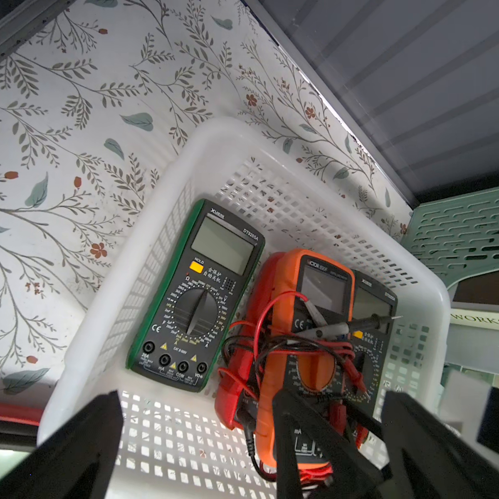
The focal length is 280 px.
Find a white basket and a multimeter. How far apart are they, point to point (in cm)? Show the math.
White basket: pixel (180, 451), depth: about 21.7 cm
Multimeter: pixel (174, 349), depth: about 26.4 cm
Gap across the image: about 6.1 cm
Depth gap = 26.4 - 21.7 = 4.7 cm
Distance = sqrt(gap across the image^2 + depth gap^2) = sqrt(6.1^2 + 4.7^2) = 7.7 cm
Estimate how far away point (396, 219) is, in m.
0.458
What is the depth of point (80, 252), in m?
0.264
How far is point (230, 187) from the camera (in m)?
0.283
